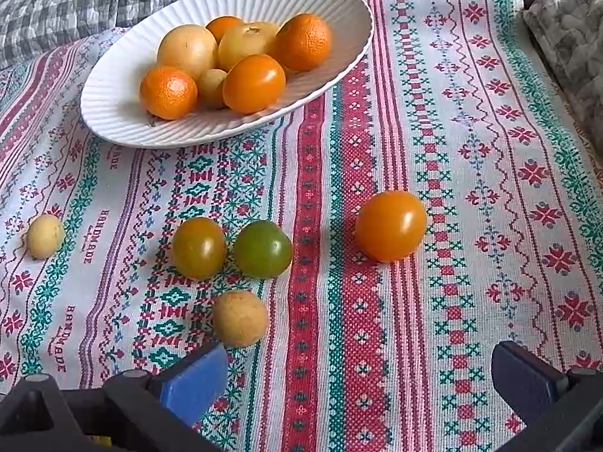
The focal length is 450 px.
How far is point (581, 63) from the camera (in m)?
0.276
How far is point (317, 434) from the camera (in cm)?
17.1
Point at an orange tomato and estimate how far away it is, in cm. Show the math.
Location: (390, 226)
Endpoints: (354, 226), (427, 226)
Span in the image = 427 - 354 = 73 px
Real span ≈ 3.3 cm
Depth = focal length * real span / span in the image = 450 * 3.3 / 73 = 20.3 cm
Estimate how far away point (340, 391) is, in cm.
18.2
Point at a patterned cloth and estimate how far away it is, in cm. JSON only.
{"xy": [454, 194], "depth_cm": 23.7}
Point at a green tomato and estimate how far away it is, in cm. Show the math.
Location: (261, 248)
Endpoints: (242, 230), (282, 273)
Span in the image = sqrt((282 - 242)^2 + (273 - 230)^2) = 59 px
Real span ≈ 2.8 cm
Depth = focal length * real span / span in the image = 450 * 2.8 / 59 = 21.4 cm
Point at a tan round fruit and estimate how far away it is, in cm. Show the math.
Location: (239, 318)
Endpoints: (239, 290), (239, 347)
Span in the image = 347 - 290 = 57 px
Real span ≈ 2.5 cm
Depth = focal length * real span / span in the image = 450 * 2.5 / 57 = 19.7 cm
